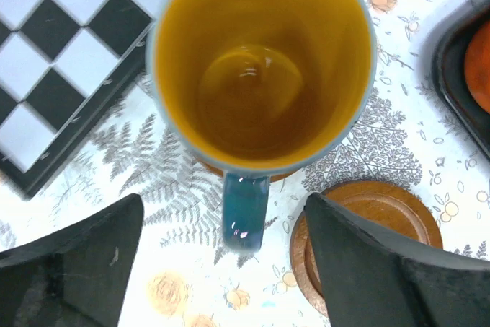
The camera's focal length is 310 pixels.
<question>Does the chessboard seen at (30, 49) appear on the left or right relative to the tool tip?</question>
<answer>left</answer>
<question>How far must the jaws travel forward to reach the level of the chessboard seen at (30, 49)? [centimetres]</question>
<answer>12.1 cm</answer>
